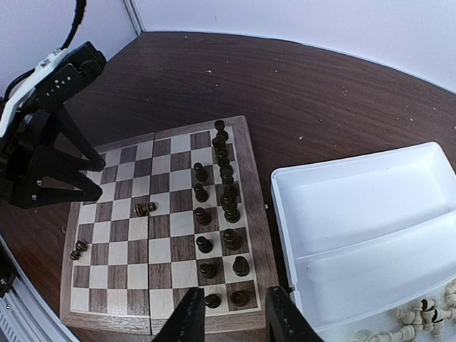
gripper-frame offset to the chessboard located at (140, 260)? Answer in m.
It's 0.110 m to the left, 0.116 m down and 0.131 m forward.
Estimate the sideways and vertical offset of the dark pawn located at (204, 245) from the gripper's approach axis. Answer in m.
To center the dark pawn located at (204, 245) on the tool axis, the gripper moves 0.030 m to the left and 0.086 m down.
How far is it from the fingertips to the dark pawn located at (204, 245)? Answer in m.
It's 0.160 m.
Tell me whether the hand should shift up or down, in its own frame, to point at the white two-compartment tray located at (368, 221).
Go down.
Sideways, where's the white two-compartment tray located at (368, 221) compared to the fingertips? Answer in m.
Looks like 0.171 m to the right.
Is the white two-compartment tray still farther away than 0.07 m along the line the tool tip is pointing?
yes
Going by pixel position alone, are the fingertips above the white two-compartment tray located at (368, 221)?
No.
